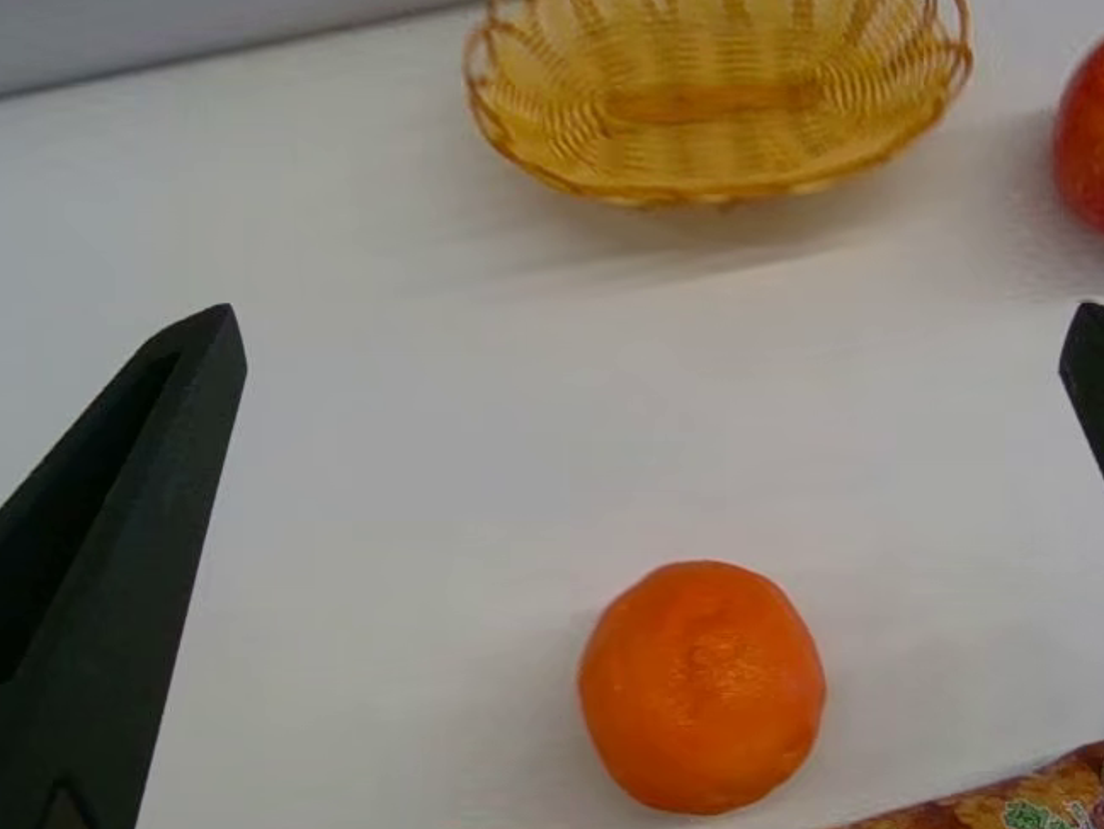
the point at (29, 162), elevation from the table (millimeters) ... 0
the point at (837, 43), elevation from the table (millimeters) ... 28
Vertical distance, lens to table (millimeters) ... 394
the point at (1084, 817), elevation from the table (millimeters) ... 43
